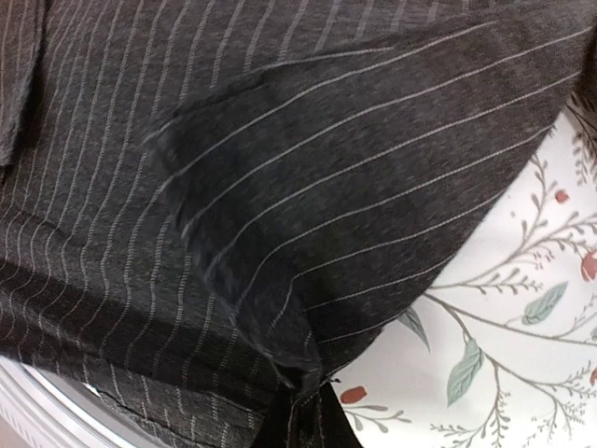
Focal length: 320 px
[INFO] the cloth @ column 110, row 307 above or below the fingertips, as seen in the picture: above
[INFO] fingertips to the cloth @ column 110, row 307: 8.8 centimeters
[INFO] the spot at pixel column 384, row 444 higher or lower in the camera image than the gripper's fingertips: lower
